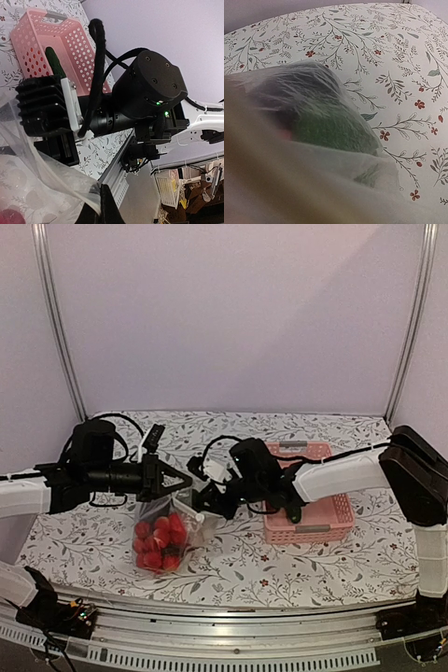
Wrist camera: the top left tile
**What is the depth value of the spot at column 138, row 206?
Options: 323 mm | 1116 mm | 601 mm**
601 mm

**Which has the larger distance to the camera, the spot at column 7, row 76 or the spot at column 194, row 144?
Options: the spot at column 7, row 76 | the spot at column 194, row 144**
the spot at column 194, row 144

**If I'm looking through this camera, how far away is the spot at column 127, row 23?
Options: 683 mm | 1368 mm**
683 mm

**In this photo, does the spot at column 216, row 156 lie less than 1000 mm from the point the shot was taken from?
Options: Yes | No**
Yes

**Please report the distance between the lens and the spot at column 114, row 156.
Options: 278 mm | 538 mm**
538 mm

**How far is the spot at column 127, row 23 from the spot at column 138, row 206?
Options: 2639 mm | 4693 mm | 835 mm | 1484 mm**
835 mm

**Under 1000 mm from the camera, the spot at column 195, row 26?
Options: Yes | No**
Yes

